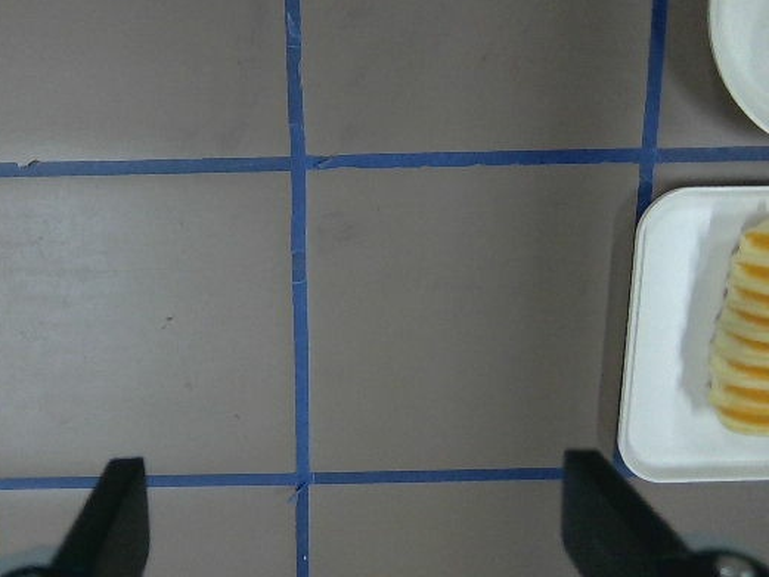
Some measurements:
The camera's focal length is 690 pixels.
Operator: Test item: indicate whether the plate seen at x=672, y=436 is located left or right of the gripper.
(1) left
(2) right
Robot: 2
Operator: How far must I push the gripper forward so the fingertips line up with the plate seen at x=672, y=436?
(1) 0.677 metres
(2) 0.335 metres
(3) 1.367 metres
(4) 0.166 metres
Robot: 2
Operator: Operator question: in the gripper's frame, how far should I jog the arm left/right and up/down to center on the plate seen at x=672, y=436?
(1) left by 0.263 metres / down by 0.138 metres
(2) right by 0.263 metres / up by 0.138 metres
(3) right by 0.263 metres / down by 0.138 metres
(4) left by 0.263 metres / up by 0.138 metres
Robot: 3
